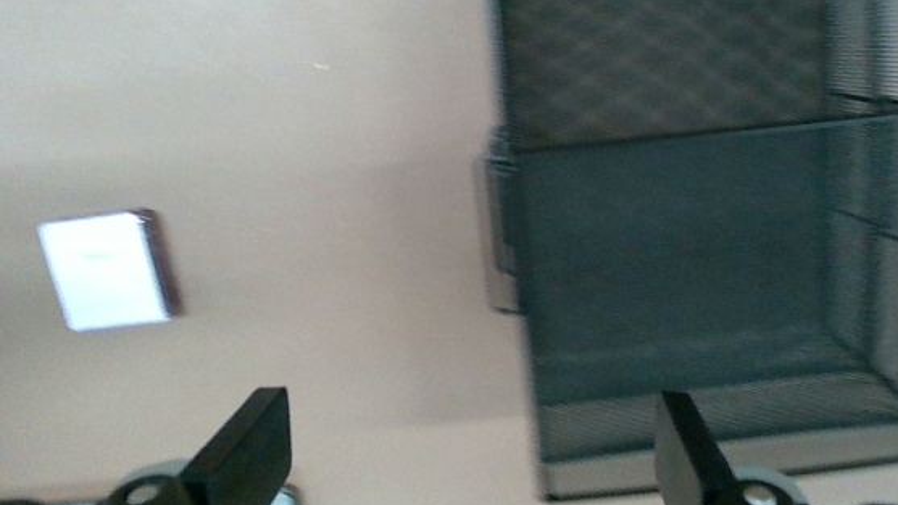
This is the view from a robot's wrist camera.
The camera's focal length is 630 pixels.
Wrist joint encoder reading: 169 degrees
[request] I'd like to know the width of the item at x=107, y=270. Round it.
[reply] 3 in.
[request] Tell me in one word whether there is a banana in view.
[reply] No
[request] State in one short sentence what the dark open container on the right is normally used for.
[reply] It is used for holding and organizing items.
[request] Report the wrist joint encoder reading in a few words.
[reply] 169 degrees
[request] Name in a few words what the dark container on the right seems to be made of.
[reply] Dark metal mesh
